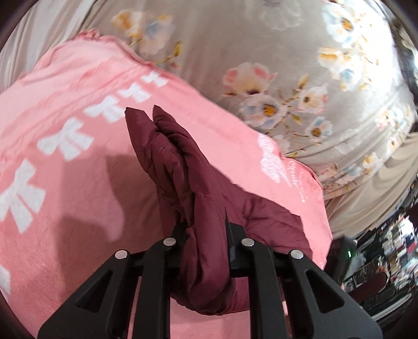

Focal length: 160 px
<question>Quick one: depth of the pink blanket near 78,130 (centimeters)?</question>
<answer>23.5 cm.</answer>
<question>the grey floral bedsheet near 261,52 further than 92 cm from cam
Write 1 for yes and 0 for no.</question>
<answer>0</answer>
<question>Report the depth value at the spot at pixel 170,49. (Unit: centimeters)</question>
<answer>48.9 cm.</answer>
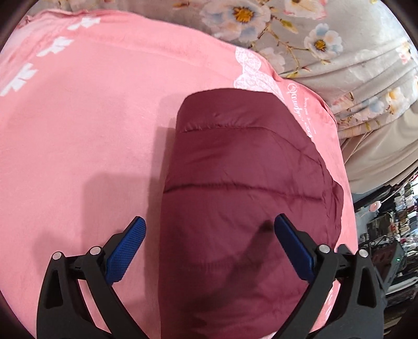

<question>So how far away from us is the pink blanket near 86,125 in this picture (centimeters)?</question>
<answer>16.1 cm.</answer>
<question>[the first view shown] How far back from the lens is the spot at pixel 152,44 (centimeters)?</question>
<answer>46.9 cm.</answer>
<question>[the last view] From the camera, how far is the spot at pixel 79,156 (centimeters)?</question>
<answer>14.3 cm.</answer>
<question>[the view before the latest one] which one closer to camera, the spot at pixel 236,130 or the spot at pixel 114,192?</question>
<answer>The spot at pixel 114,192.</answer>
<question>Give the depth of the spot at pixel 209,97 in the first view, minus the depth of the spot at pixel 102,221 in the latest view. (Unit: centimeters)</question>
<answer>52.7 cm.</answer>
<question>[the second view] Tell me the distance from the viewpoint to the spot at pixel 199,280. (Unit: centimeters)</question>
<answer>8.7 cm.</answer>
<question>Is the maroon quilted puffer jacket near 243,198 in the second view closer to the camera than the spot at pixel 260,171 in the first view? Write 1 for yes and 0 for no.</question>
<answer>1</answer>
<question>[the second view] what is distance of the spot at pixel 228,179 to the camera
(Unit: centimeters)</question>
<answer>11.2 cm.</answer>
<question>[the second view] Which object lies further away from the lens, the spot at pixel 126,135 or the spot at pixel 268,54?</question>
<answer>The spot at pixel 268,54.</answer>
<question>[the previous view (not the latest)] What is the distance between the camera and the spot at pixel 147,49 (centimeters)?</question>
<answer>48.4 cm.</answer>
